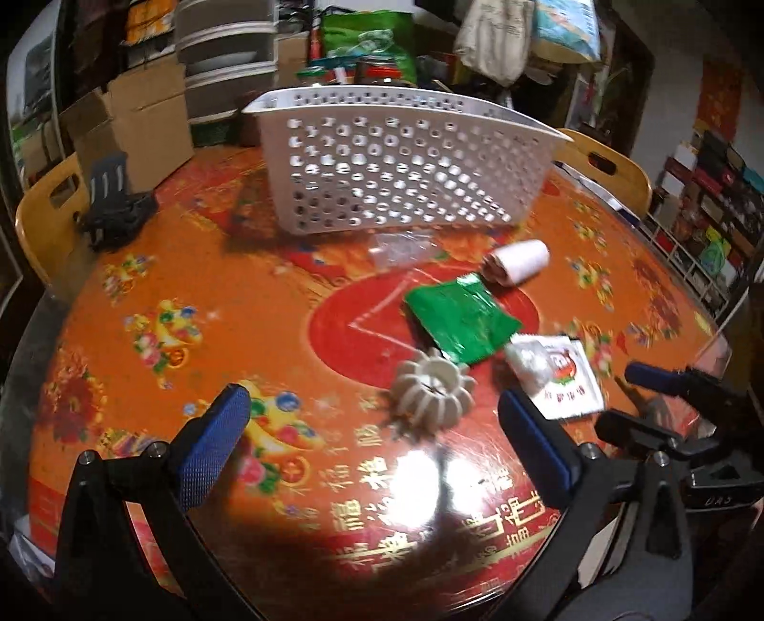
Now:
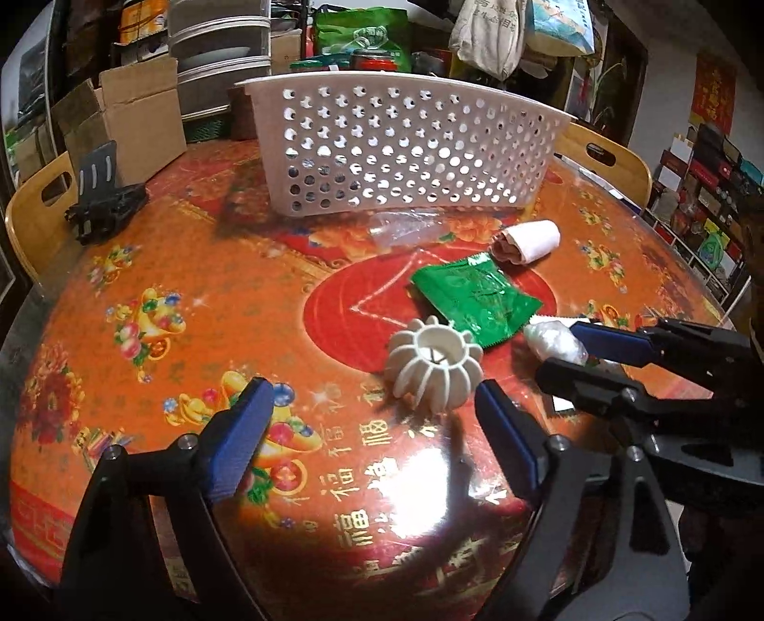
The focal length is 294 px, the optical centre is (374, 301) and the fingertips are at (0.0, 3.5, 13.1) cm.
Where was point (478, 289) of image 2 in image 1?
[465, 311]
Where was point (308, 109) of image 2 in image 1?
[311, 137]
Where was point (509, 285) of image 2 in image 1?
[495, 306]
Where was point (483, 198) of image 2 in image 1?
[477, 218]
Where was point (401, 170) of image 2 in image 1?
[399, 193]
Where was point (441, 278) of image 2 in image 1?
[433, 299]
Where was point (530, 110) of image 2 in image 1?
[524, 133]
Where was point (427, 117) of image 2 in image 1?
[424, 145]
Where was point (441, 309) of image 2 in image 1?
[429, 329]
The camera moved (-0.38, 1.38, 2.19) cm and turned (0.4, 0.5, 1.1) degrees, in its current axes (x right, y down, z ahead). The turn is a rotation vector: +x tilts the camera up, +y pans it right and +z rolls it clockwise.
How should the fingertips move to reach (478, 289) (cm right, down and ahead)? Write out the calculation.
Same point in image 1: (465, 311)
Lens distortion: small
Without the rotation = (465, 311) rotated by (-0.4, -0.5, -1.1) degrees = (462, 311)
Parallax in y = 311 − 289 = 22 px
Pixels from centre = 311 − 301 = 10 px
Depth = (focal length × move down − pixels from centre × move ahead) ÷ parallax = (294 × 1.38 − 10 × 2.19) ÷ 22 = (405.72 − 21.9) ÷ 22 = 383.82 ÷ 22 = 17.4 cm
Right of the camera ≈ 6.5 cm
Down from the camera ≈ -0.7 cm
Offset = (right, down, depth) − fingertips = (6.5, -0.7, 17.4) − (0.0, 3.5, 13.1) = (6.5, -4.2, 4.3) cm
If I closed now, would that point be between the fingertips? no
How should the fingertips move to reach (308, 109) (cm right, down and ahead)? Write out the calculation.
Same point in image 1: (311, 137)
Lens distortion: too large to triangulate
Depth ≈ 16.2 cm
Right of the camera ≈ -4.4 cm
Down from the camera ≈ -12.8 cm
Offset = (right, down, depth) − fingertips = (-4.4, -12.8, 16.2) − (0.0, 3.5, 13.1) = (-4.4, -16.3, 3.1) cm
If I closed now, would that point be between the fingertips? no
